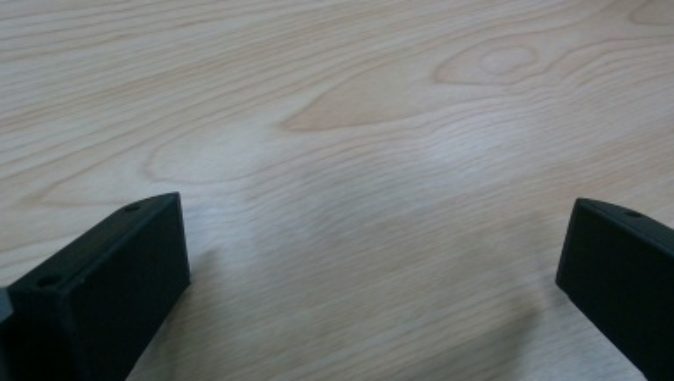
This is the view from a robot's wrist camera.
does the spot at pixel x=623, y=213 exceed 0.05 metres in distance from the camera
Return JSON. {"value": true}
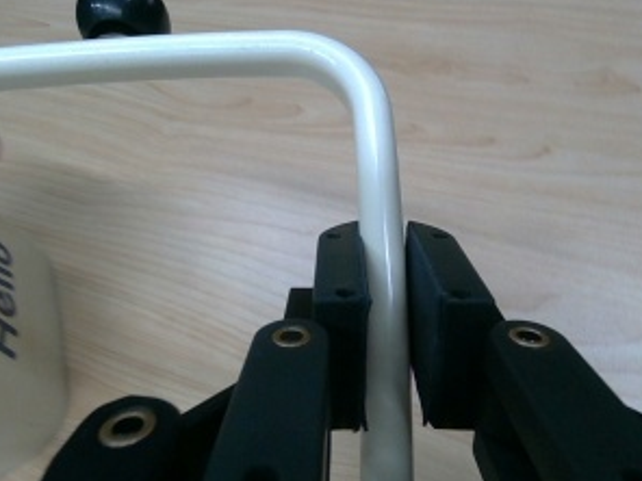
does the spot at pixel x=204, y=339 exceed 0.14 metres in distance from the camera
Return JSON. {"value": true}
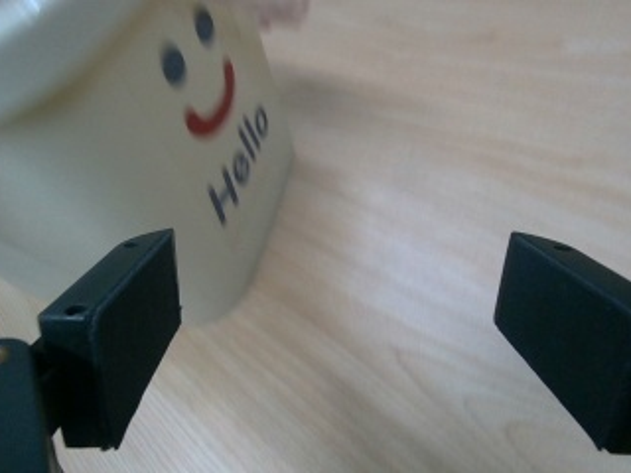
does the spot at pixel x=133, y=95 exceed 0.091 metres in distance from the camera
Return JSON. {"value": true}
